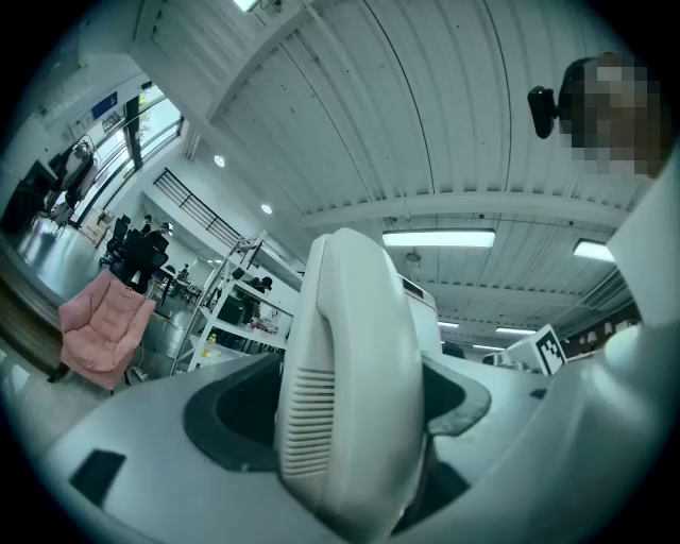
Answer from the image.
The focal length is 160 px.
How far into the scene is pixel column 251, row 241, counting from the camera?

1.53 meters

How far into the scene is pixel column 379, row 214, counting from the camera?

1.77 meters

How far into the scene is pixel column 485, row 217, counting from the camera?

1.36 meters

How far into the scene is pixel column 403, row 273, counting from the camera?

3.00 meters

